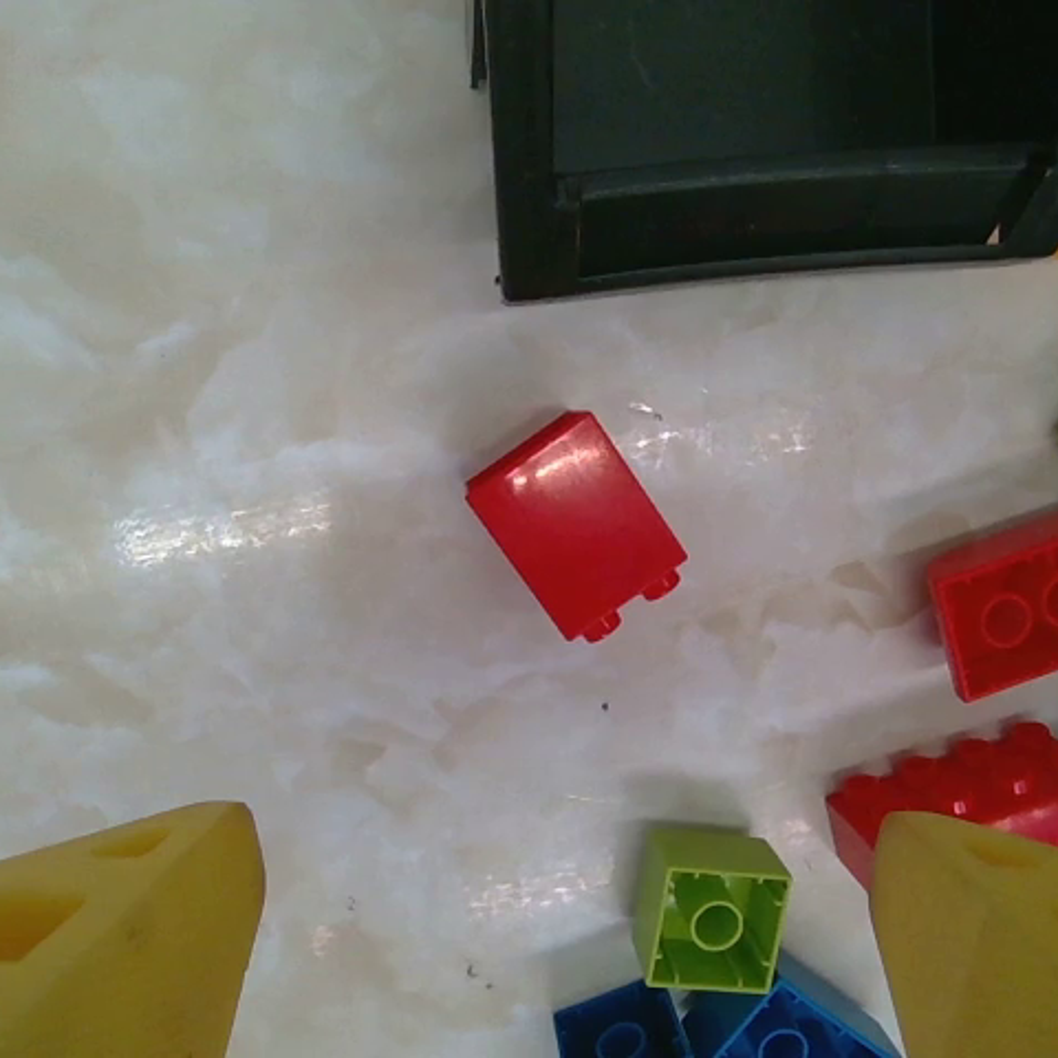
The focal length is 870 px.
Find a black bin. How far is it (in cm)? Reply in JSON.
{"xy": [794, 133], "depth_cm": 20.3}
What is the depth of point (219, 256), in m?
0.195
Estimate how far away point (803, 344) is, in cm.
21.4
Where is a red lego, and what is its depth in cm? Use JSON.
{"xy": [576, 525], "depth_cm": 18.2}
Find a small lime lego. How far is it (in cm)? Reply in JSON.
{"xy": [710, 907], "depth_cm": 21.7}
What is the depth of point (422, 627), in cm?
21.3
